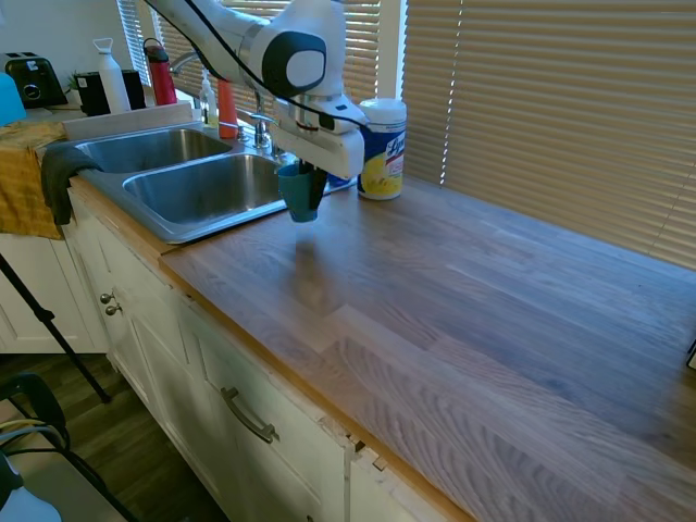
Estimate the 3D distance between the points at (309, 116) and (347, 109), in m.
0.060
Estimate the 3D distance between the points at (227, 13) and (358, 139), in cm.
24.9
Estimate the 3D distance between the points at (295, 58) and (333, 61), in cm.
8.8
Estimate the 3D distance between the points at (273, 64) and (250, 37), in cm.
5.0
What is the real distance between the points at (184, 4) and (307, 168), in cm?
30.6
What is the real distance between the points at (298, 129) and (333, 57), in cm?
14.7
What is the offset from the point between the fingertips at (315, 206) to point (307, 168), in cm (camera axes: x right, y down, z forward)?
-1.2, -6.2, -4.7
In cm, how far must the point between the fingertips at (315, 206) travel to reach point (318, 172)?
8.1
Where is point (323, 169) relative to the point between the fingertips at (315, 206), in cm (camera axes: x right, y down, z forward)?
1.8, -5.5, -7.0
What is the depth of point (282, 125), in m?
0.753
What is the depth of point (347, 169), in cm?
68.1
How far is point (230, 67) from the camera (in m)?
0.590
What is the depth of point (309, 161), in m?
0.751
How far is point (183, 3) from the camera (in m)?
0.531
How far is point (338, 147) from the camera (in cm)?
68.0
